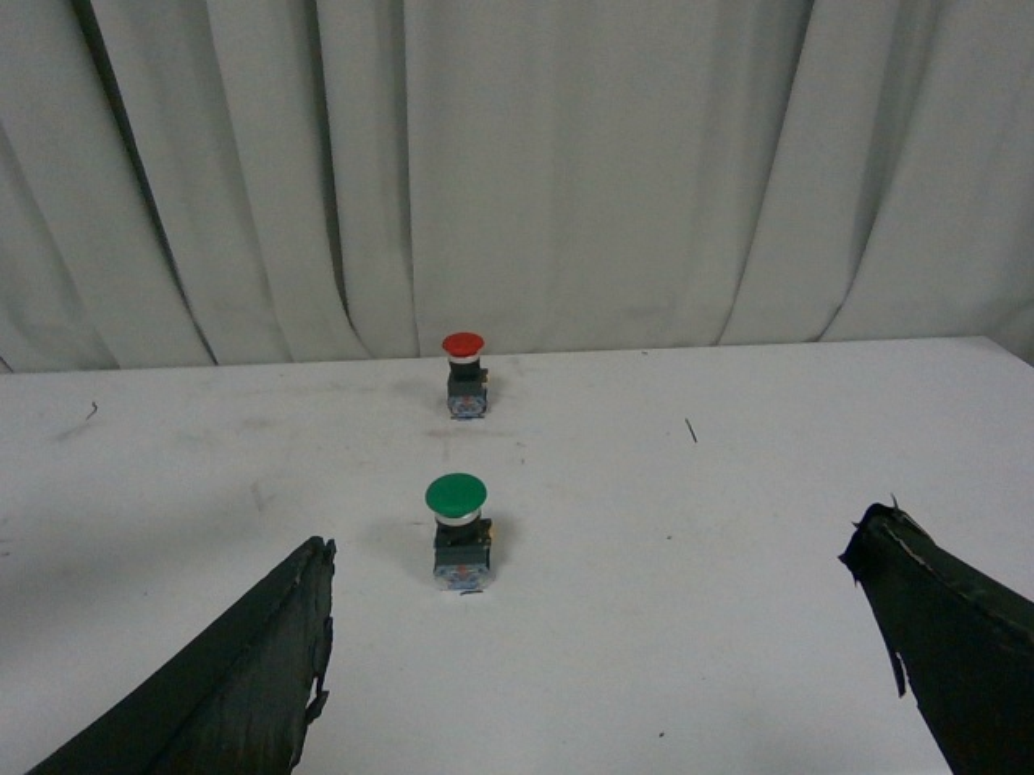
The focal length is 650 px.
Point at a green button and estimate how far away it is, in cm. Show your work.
Location: (454, 496)
Opposite edges: (425, 495), (485, 495)
Span in pixels = 485 - 425 = 60 px
True span ≈ 3.8 cm
Distance = focal length × true span / span in pixels = 650 × 3.8 / 60 = 41.2 cm
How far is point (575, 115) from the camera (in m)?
0.565
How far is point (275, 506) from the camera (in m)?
0.514
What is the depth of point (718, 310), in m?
0.694
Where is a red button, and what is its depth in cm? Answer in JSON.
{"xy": [461, 346], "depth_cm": 58.4}
